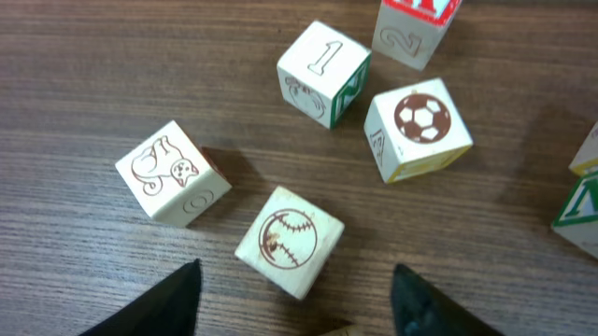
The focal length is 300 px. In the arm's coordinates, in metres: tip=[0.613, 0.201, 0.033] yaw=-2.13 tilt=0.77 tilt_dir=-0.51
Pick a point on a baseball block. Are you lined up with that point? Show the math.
Baseball block: pixel (287, 240)
Going straight down, the gripper lands at: (297, 277)
Error right in the picture ≈ -0.004 m
Error up in the picture ≈ 0.013 m
Picture right, in the arm's axes = (cos(yaw), sin(yaw)) = (cos(-2.13), sin(-2.13)) = (-0.531, -0.848)
Picture up, in the arm's axes = (-sin(yaw), cos(yaw)) = (0.848, -0.531)
Move = error right × picture right + error up × picture up = -0.004 × (-0.531, -0.848) + 0.013 × (0.848, -0.531) = (0.013, -0.004) m
Goal = tip + move = (0.613, 0.201) + (0.013, -0.004) = (0.626, 0.197) m
Distance to move = √(0.013² + (-0.004)²) = 0.014 m
Lined up (within 0.02 m)? 0.014 < 0.02, so yes
